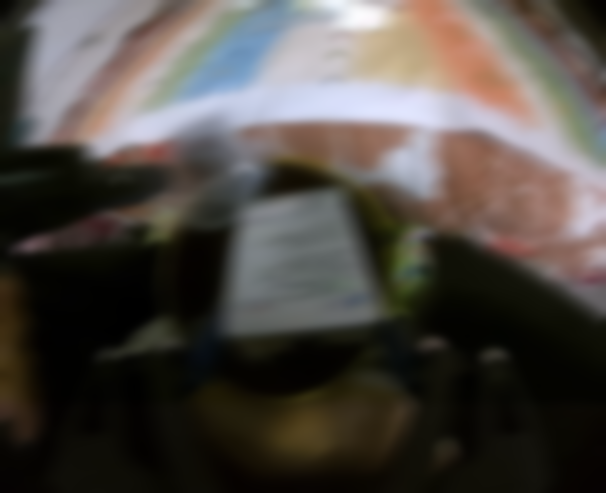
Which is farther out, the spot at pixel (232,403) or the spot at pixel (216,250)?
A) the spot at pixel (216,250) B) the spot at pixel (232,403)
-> A
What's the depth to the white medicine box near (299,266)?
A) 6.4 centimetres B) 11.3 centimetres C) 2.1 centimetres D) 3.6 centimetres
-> B
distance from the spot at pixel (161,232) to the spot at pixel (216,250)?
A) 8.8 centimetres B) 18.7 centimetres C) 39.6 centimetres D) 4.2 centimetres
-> C
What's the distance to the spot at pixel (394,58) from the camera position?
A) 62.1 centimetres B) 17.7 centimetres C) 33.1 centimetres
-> B
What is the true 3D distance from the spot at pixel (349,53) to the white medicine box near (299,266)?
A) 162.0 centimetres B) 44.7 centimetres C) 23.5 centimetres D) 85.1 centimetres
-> C
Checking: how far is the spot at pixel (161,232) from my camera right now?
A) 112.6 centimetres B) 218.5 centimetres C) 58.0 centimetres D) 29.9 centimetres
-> C
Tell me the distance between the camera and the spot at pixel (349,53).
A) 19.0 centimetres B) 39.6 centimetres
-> A
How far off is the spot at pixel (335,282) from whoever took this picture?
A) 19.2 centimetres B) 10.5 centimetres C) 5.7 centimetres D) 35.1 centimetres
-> B
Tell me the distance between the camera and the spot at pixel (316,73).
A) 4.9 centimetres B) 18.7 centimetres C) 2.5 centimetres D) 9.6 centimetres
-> B
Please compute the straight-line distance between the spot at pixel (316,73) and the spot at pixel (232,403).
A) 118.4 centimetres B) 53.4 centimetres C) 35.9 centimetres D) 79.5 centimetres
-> C
